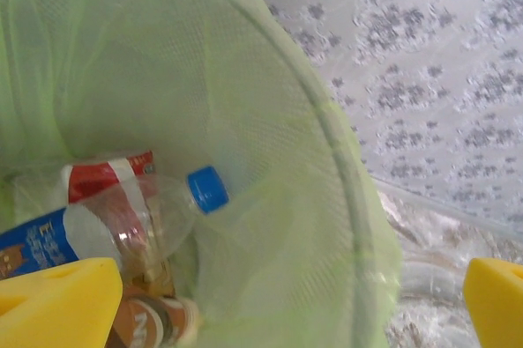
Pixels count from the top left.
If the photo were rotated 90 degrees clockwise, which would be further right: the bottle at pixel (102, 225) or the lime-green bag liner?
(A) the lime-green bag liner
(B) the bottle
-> (A)
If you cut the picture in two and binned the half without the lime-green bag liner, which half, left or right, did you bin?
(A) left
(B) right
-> (B)
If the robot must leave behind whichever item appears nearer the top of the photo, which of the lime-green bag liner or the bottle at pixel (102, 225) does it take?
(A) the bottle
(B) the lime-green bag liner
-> (A)
